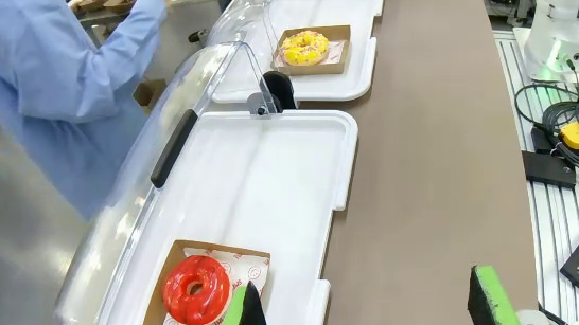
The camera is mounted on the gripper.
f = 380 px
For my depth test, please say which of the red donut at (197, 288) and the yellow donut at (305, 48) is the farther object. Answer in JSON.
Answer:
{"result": "yellow donut"}
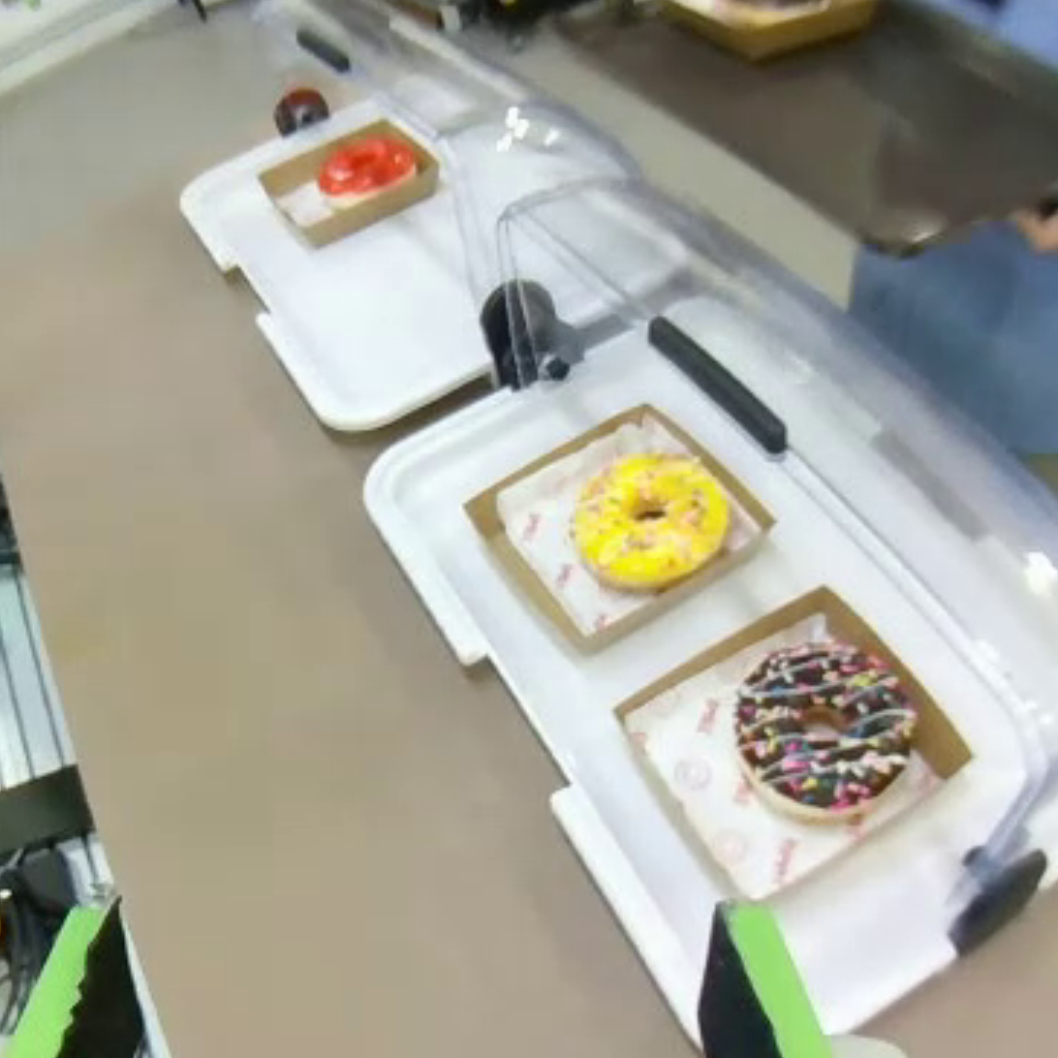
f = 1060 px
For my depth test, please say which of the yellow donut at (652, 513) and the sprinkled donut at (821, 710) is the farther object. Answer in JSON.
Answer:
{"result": "yellow donut"}
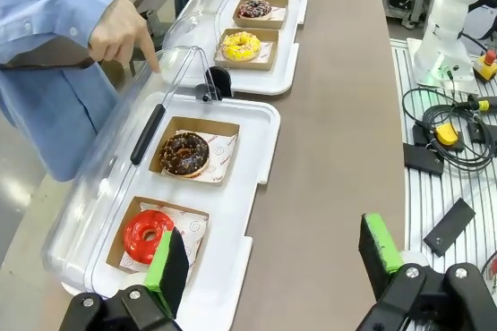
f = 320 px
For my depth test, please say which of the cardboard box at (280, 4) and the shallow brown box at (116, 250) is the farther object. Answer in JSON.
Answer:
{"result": "cardboard box"}
